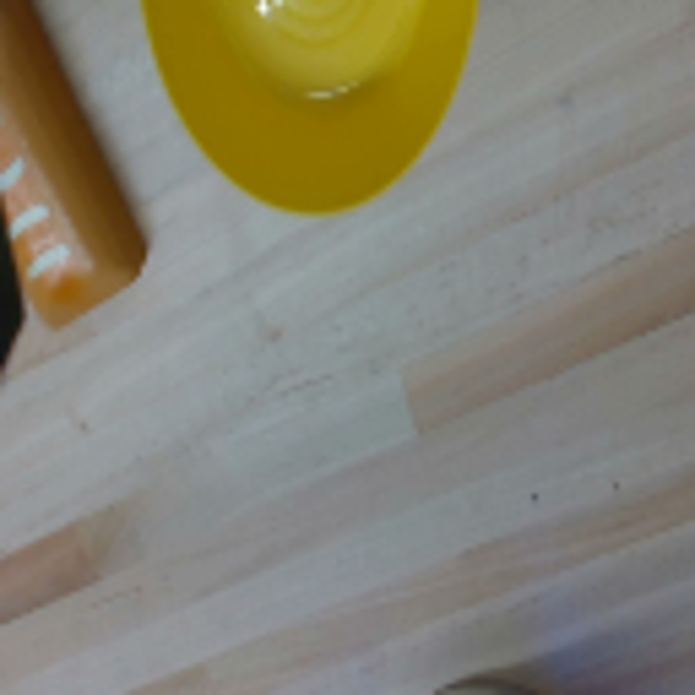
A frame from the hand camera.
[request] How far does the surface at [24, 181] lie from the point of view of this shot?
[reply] About 11 inches
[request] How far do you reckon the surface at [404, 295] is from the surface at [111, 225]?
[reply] About 5 inches
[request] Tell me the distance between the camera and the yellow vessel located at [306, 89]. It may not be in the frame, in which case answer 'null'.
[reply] About 11 inches
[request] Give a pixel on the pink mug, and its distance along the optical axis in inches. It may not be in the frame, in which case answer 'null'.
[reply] null
